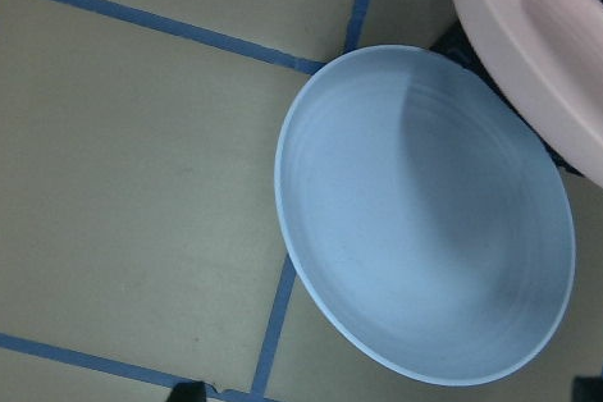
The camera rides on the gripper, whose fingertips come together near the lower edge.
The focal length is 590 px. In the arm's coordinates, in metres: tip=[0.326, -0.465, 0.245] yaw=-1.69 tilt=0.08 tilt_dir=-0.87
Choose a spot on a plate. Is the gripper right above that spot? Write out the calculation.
Plate: at (425, 215)
Where the gripper would land: (344, 258)
Error right in the picture: about 0.054 m
Error up in the picture: about 0.022 m
Picture right, in the arm's axes = (cos(yaw), sin(yaw)) = (cos(-1.69), sin(-1.69)) = (-0.119, -0.993)
Picture up, in the arm's axes = (-sin(yaw), cos(yaw)) = (0.993, -0.119)
Move = error right * picture right + error up * picture up = 0.054 * (-0.119, -0.993) + 0.022 * (0.993, -0.119) = (0.015, -0.056) m
New position = tip + move = (0.326, -0.465) + (0.015, -0.056) = (0.341, -0.521) m
Distance to move = sqrt(0.015^2 + (-0.056)^2) = 0.058 m
Lined up (within 0.02 m)? 0.058 >= 0.02, so no
